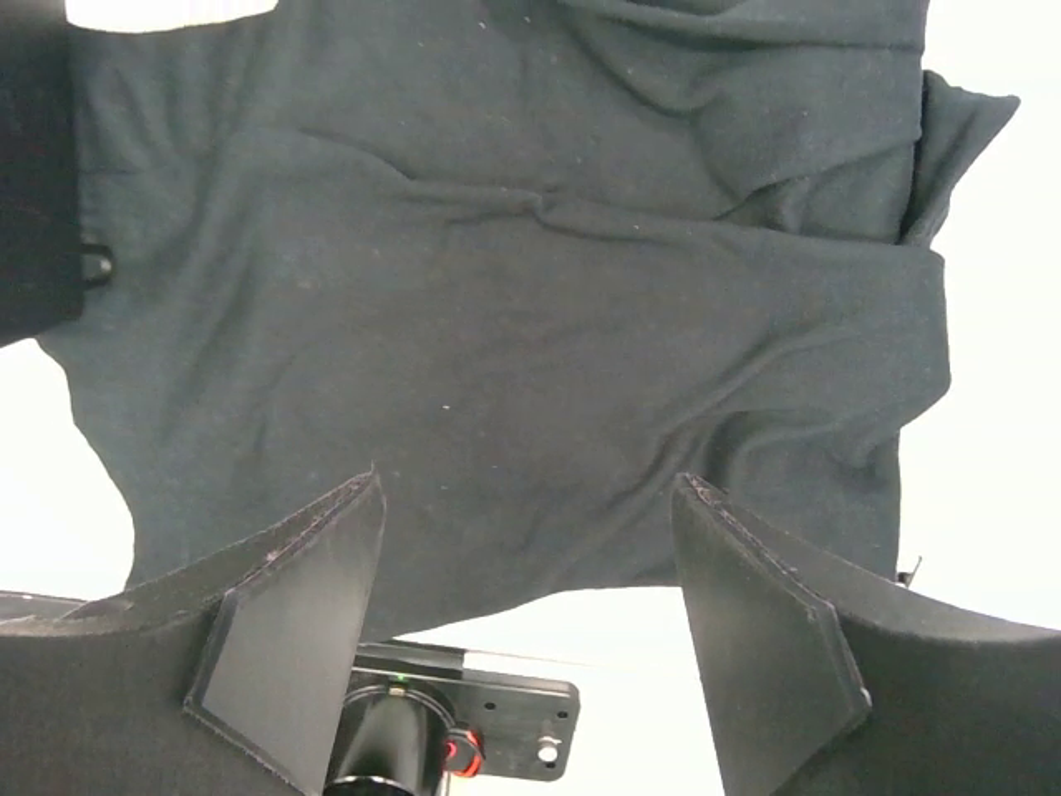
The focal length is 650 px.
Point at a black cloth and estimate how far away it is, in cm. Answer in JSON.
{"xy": [539, 257], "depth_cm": 25.0}
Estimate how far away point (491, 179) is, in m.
0.24
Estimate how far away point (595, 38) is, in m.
0.20
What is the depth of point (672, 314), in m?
0.25
